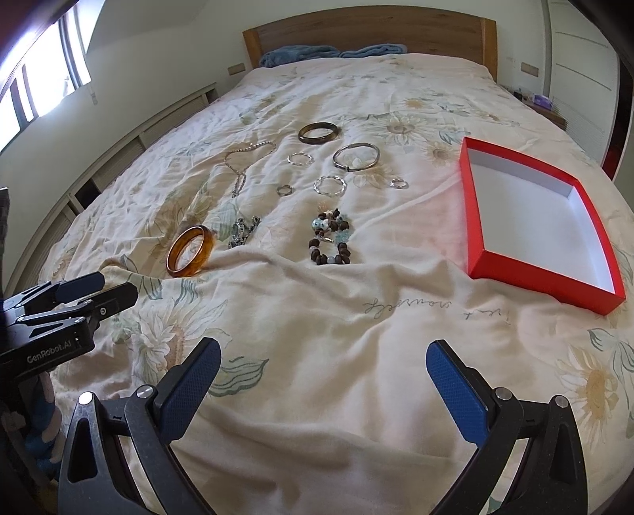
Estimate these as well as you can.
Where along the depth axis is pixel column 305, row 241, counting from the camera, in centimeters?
25 centimeters
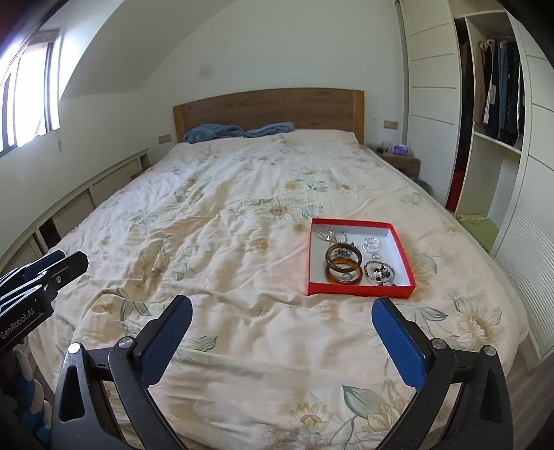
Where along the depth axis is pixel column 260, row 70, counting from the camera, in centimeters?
154 centimeters
